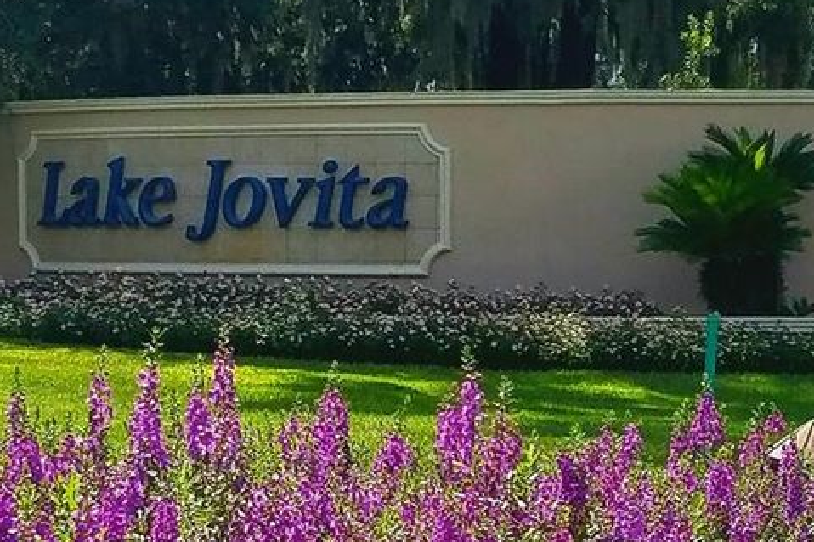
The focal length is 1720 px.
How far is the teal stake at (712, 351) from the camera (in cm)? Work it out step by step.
Edge pixels: (713, 312), (708, 389)
True span ≈ 36.1 cm
Span in pixels = √((713 - 708)² + (389 - 312)²) = 77 px
Depth = focal length × true span / span in pixels = 1720 × 36.1 / 77 = 806.4 cm
